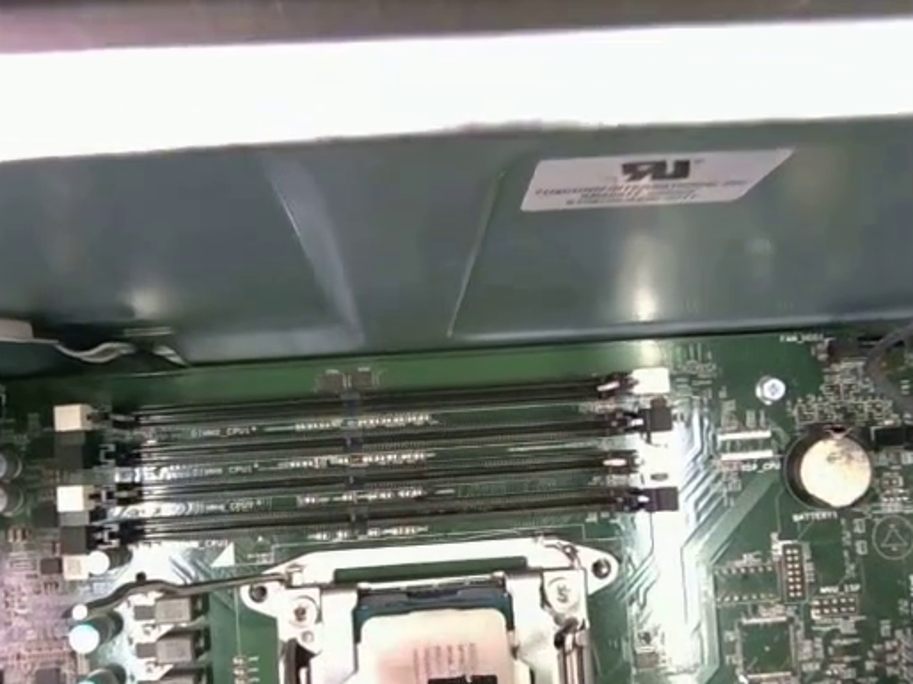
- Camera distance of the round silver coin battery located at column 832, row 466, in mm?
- Its depth is about 192 mm.
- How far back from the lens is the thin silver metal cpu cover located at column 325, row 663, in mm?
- Approximately 185 mm.
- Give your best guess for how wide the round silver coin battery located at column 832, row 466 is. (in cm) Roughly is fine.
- Around 2 cm, I'd say.
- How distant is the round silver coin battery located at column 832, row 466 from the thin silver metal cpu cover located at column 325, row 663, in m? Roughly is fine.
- About 0.15 m apart.
